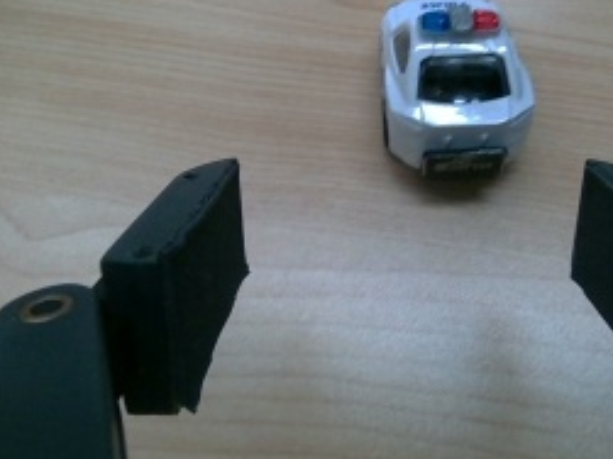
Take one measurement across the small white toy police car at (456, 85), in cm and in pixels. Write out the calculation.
Physical span: about 3.9 cm
Opposite edges: (385, 87), (531, 83)
Span in the image = sqrt((531 - 385)^2 + (87 - 83)^2) = 146 px
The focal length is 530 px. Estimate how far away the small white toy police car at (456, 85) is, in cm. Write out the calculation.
Distance = focal length * physical span / span in the image = 530 * 3.9 / 146 = 14.2 cm
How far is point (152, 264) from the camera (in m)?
0.067
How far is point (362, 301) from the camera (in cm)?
14.0
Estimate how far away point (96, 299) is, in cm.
6.7
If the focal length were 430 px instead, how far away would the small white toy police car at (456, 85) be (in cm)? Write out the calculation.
Distance = focal length * physical span / span in the image = 430 * 3.9 / 146 = 11.5 cm
